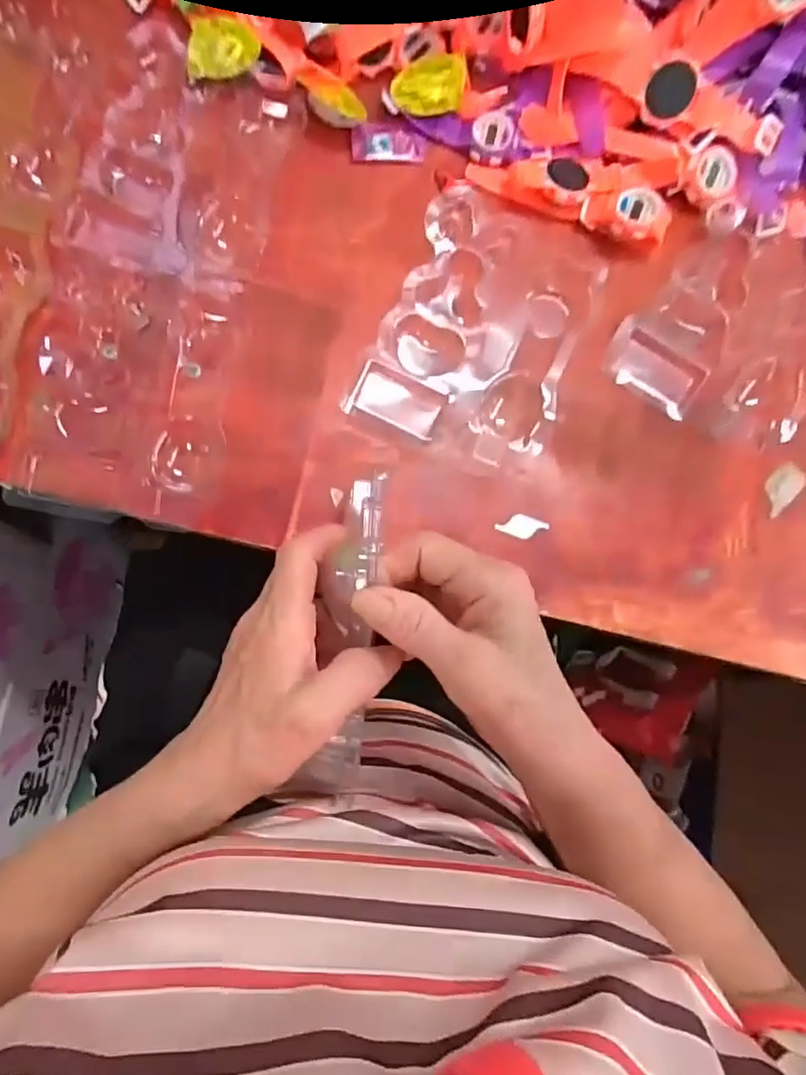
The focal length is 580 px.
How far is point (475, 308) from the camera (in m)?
0.389
